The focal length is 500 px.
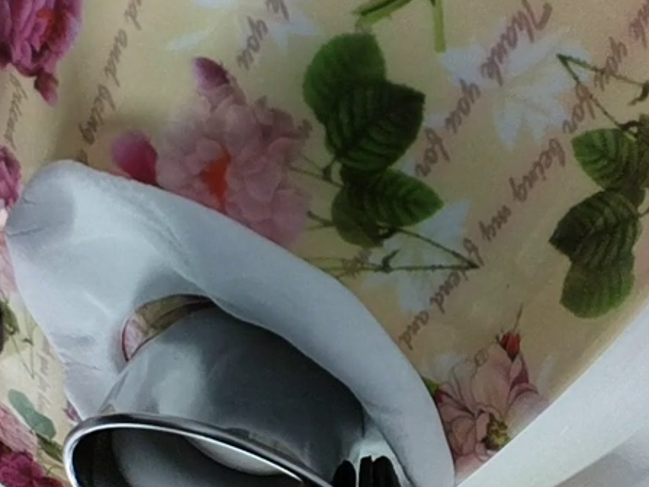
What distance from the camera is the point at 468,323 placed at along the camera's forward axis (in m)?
0.105

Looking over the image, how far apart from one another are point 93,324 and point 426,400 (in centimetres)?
8.0

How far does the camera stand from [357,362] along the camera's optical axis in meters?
0.093

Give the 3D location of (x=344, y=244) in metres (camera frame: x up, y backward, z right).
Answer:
(0.000, -0.101, 0.004)

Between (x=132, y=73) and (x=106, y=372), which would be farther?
(x=106, y=372)

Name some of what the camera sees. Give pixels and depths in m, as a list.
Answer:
- thin white dough wrapper [167,268]: 0.102 m

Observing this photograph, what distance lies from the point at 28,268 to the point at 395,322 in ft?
0.281

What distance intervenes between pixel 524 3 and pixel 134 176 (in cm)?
8.5

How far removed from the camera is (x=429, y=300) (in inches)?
4.09

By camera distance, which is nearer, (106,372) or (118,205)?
(118,205)

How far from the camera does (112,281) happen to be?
0.106 meters

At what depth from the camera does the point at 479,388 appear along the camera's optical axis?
10.7 cm

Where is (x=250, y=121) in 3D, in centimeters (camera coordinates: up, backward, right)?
(2.3, -9.3, -1.4)

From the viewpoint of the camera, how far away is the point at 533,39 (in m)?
0.076

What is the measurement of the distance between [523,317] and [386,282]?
0.030 metres

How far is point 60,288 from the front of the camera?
107mm

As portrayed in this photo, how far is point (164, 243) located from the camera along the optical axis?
0.314 ft
